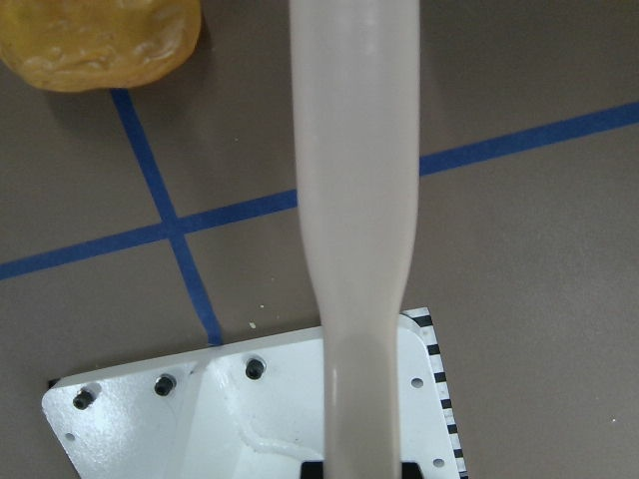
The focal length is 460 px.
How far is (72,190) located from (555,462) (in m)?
0.335

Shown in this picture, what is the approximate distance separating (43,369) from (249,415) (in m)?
0.148

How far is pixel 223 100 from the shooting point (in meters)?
0.238

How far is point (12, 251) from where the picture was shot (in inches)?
11.22

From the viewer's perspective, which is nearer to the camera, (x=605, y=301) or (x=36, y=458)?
(x=605, y=301)

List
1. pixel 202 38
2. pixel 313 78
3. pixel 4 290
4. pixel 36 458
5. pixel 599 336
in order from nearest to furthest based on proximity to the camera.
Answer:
pixel 313 78
pixel 202 38
pixel 599 336
pixel 4 290
pixel 36 458

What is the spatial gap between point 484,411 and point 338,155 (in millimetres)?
229

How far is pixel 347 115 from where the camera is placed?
115 mm

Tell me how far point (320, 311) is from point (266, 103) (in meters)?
0.143

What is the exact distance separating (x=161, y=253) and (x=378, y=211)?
190 millimetres

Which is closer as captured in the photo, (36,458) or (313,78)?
(313,78)

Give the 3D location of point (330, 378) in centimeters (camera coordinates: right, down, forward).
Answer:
(0.3, 3.9, 12.7)

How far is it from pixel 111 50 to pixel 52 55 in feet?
0.081

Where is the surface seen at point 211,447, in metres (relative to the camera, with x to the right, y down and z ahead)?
(-0.060, 0.116, 0.254)

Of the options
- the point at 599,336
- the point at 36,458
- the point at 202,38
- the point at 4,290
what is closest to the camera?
the point at 202,38

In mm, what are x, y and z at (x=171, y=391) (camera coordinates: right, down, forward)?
(-94, 97, 290)

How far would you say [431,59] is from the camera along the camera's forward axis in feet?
0.722

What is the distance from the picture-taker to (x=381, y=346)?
12.3 cm

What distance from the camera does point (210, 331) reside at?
286 mm

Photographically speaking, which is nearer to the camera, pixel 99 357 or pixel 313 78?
pixel 313 78

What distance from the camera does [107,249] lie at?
0.906 ft

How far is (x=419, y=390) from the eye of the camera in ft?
0.877

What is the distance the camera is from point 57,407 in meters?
0.307
